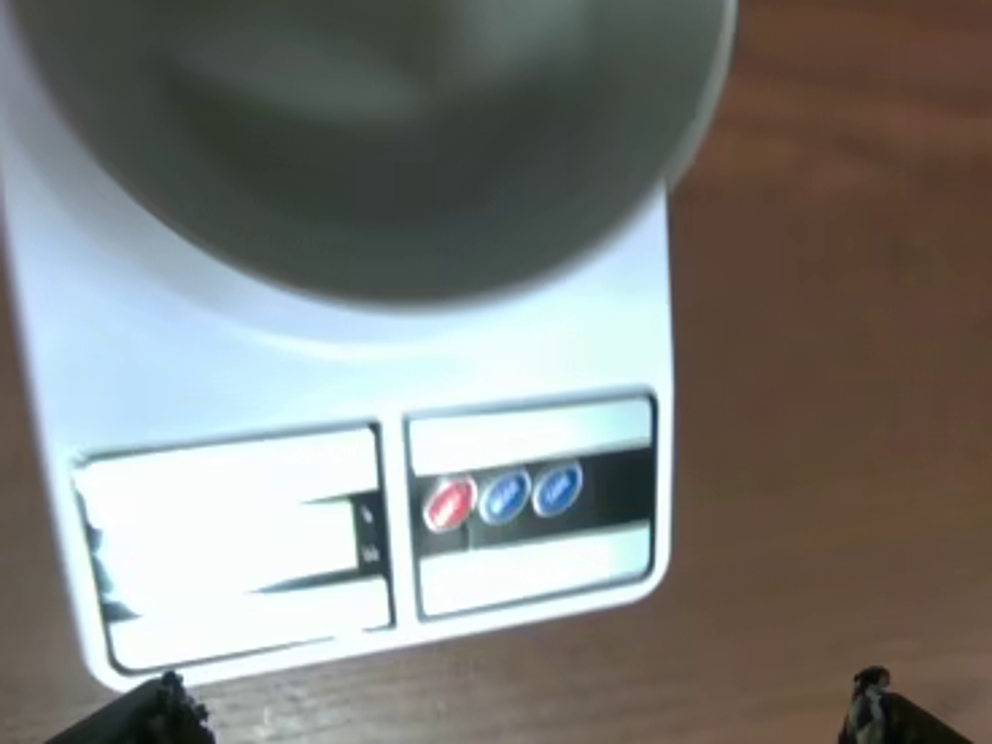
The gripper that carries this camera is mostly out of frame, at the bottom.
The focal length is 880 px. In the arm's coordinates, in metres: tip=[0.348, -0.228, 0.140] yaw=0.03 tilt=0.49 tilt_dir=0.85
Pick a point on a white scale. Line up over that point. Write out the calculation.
White scale: at (357, 481)
Going straight down, the gripper lands at: (345, 519)
Error right in the picture ~ 0.002 m
Error up in the picture ~ 0.010 m
Picture right, in the arm's axes = (cos(yaw), sin(yaw)) = (cos(0.03), sin(0.03)) = (1.000, 0.030)
Picture up, in the arm's axes = (-sin(yaw), cos(yaw)) = (-0.030, 1.000)
Move = error right * picture right + error up * picture up = 0.002 * (1.000, 0.030) + 0.010 * (-0.030, 1.000) = (0.002, 0.010) m
New position = tip + move = (0.348, -0.228) + (0.002, 0.010) = (0.350, -0.218) m
Length of the move = sqrt(0.002**2 + 0.010**2) = 0.010 m
Lined up already (within 0.02 m)? 0.010 < 0.02, so yes
